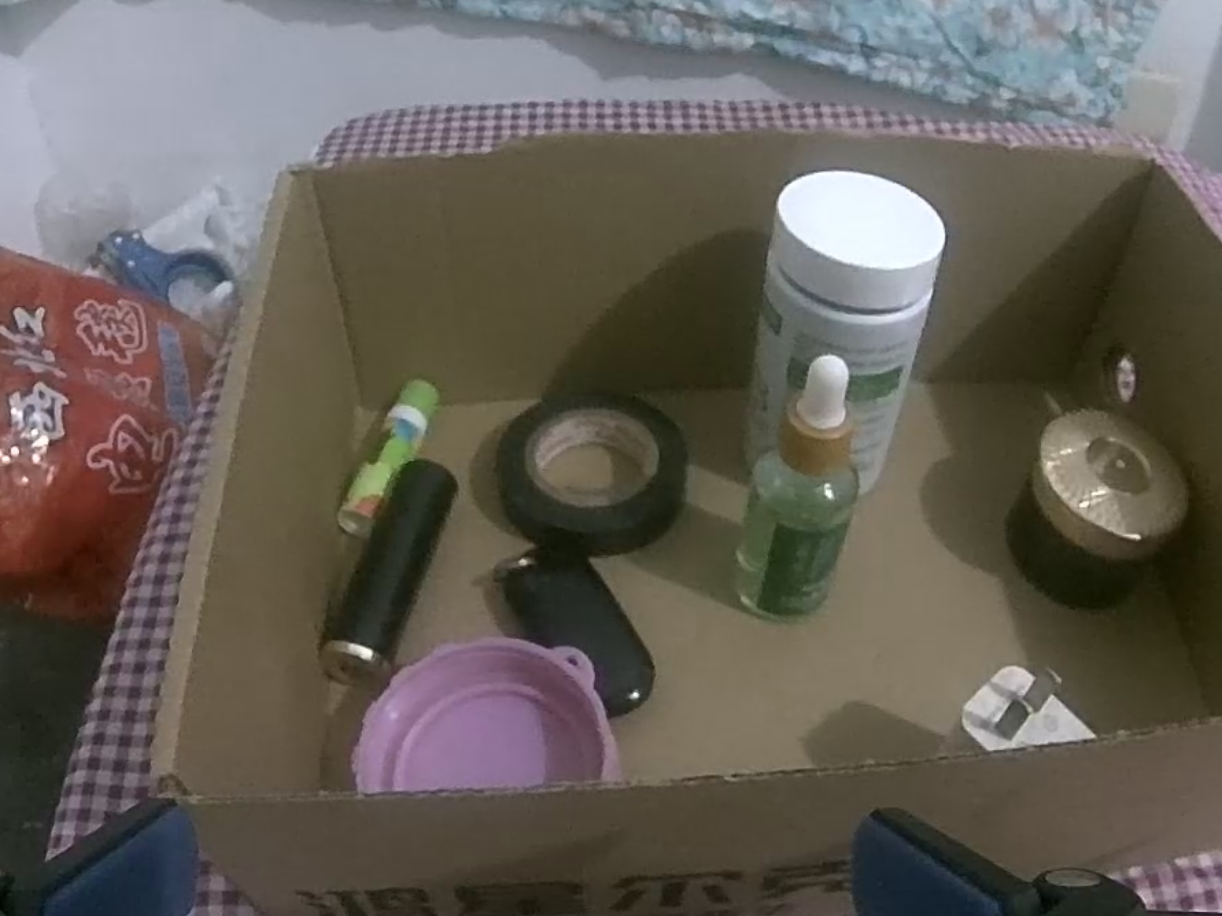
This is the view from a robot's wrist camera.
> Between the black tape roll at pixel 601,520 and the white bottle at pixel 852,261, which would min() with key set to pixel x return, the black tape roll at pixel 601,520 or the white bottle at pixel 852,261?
the black tape roll
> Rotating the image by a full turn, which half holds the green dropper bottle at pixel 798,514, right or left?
right
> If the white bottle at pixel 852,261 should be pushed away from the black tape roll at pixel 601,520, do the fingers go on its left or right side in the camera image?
left
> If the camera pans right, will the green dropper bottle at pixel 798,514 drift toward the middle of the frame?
yes
